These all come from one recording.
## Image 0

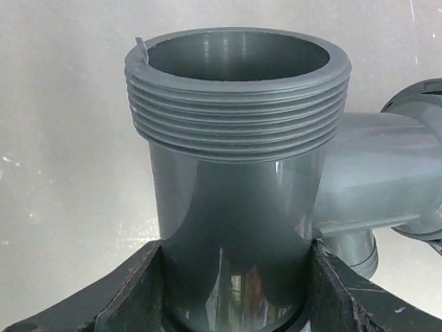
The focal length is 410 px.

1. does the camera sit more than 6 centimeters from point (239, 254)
Yes
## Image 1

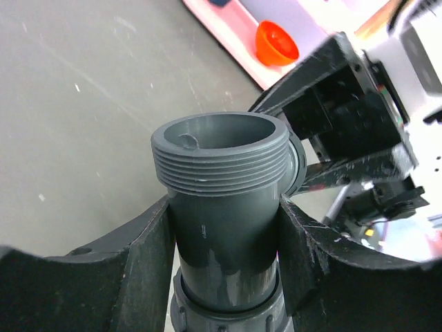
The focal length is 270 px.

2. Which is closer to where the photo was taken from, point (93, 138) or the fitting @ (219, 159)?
fitting @ (219, 159)
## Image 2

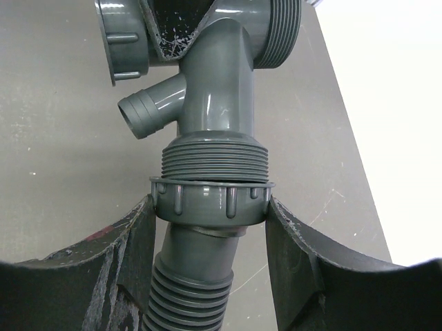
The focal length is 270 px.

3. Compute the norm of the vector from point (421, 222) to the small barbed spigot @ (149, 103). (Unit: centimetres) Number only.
60.8
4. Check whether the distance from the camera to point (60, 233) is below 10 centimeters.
No
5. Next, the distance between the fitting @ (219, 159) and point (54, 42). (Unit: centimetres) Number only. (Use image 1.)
40.7
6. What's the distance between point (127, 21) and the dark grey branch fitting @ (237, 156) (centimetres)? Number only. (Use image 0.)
20.8
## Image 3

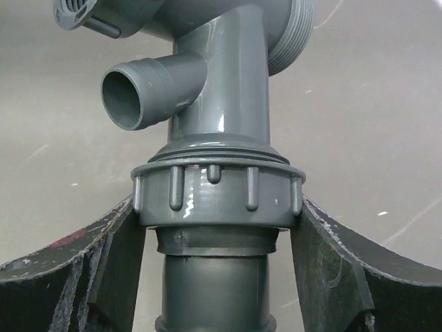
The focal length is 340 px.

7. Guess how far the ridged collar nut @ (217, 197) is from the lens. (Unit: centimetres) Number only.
11.0
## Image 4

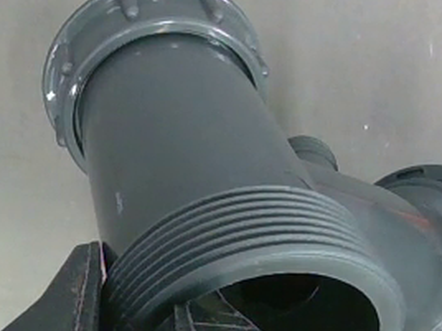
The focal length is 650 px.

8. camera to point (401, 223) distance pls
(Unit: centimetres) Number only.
17.2
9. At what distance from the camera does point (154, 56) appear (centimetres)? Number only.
16.2
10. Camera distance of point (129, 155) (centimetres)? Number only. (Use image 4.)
13.9
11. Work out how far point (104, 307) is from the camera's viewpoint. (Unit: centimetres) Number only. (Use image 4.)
11.3
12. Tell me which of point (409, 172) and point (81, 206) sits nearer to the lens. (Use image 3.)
point (81, 206)
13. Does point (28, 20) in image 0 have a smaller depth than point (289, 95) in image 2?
Yes
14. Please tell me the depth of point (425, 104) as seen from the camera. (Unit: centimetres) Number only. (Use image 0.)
14.9
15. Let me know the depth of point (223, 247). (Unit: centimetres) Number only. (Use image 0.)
10.3
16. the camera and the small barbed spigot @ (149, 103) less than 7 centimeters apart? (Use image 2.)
No
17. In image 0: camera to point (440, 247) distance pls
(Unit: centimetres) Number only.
18.0
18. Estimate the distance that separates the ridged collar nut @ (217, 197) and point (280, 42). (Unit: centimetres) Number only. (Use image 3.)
9.1
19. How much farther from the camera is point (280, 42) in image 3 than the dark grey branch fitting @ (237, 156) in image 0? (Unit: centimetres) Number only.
7.0
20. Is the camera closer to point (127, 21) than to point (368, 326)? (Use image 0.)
No
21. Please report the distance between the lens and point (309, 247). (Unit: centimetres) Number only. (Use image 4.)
11.0
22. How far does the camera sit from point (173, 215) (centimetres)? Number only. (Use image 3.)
11.1
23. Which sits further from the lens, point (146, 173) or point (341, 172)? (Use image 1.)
point (146, 173)
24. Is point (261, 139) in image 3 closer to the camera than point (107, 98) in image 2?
Yes
